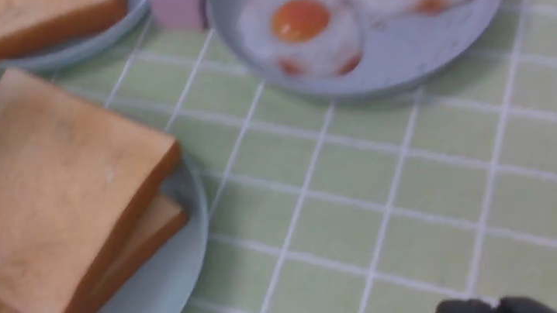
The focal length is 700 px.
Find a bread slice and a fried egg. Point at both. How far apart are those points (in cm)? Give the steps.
Bread slice: at (31, 202), depth ≈ 37.4 cm
Fried egg: at (300, 28), depth ≈ 45.3 cm
Difference in the image plane ≈ 18.9 cm
Depth difference = 45.3 - 37.4 = 7.9 cm
Distance = √(difference in the image plane² + depth difference²) = √(18.9² + 7.9²) = 20.5 cm
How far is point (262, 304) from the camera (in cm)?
37.1
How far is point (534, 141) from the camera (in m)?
0.394
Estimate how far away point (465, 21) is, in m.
0.441
